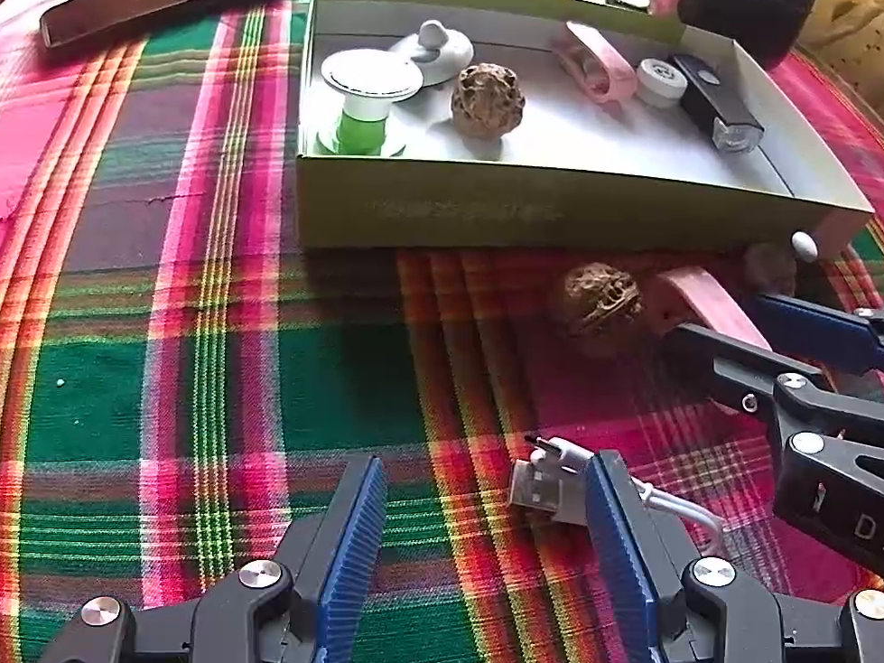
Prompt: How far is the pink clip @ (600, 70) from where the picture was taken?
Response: approx. 24.5 cm

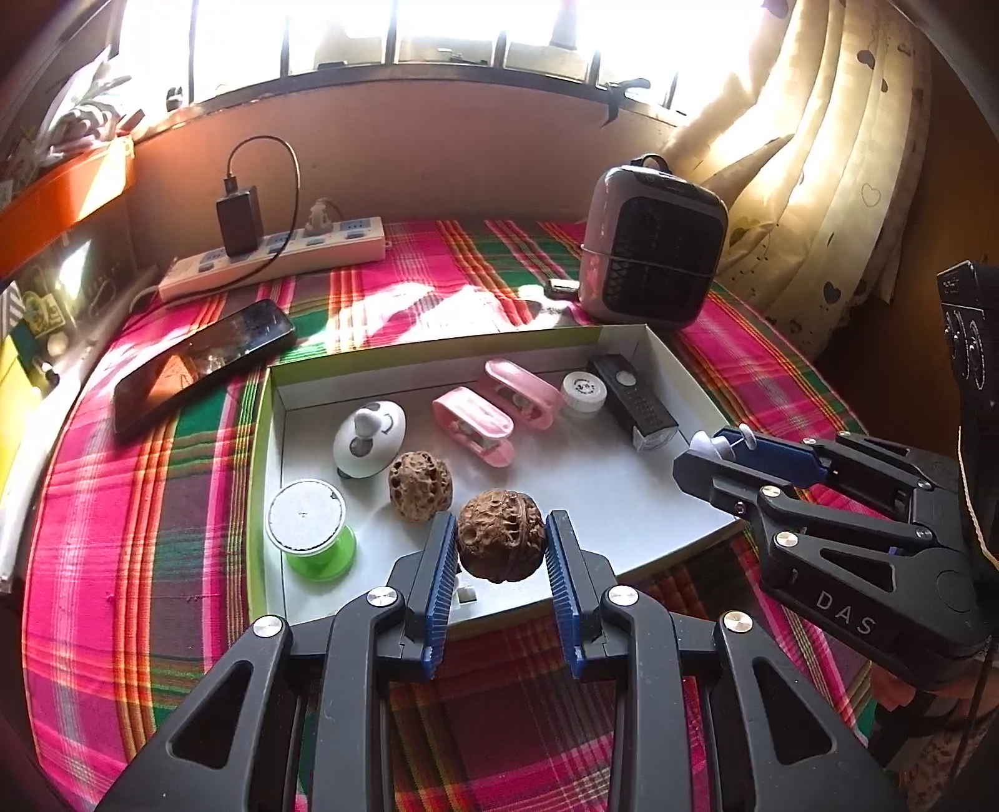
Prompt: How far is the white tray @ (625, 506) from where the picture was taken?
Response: approx. 19.1 cm

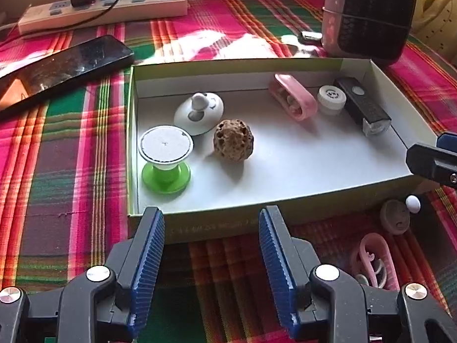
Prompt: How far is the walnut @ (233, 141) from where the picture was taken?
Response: approx. 20.5 cm

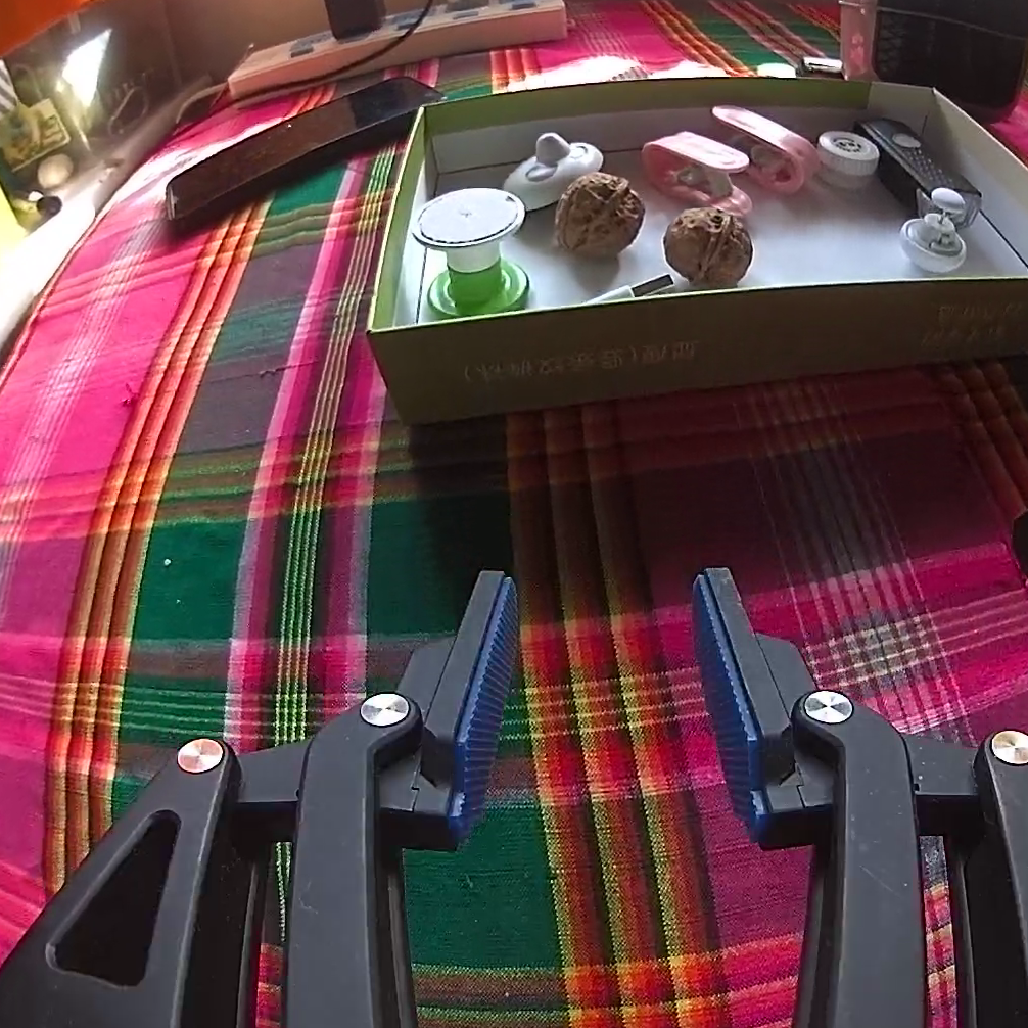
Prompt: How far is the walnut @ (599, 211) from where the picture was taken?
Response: approx. 19.5 cm

